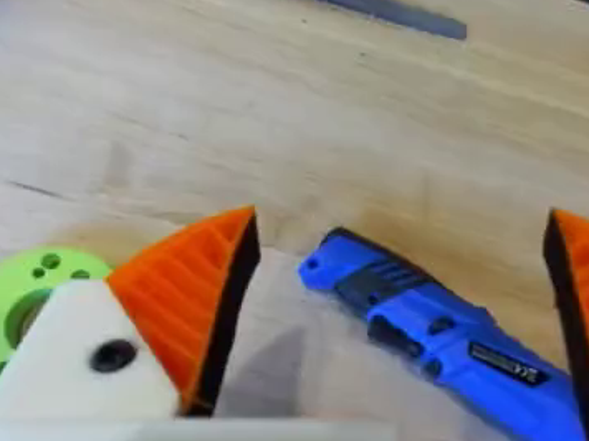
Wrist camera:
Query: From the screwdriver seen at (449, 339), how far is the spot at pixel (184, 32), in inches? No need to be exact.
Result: I get 12 inches.
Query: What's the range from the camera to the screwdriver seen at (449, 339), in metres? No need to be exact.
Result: Maybe 0.35 metres.
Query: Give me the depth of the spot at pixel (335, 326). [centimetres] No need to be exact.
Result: It's about 39 centimetres away.
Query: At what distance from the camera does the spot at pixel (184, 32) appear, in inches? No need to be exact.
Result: 19 inches.
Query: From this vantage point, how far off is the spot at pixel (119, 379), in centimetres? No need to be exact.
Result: Around 15 centimetres.
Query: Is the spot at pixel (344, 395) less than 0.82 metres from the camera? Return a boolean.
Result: True
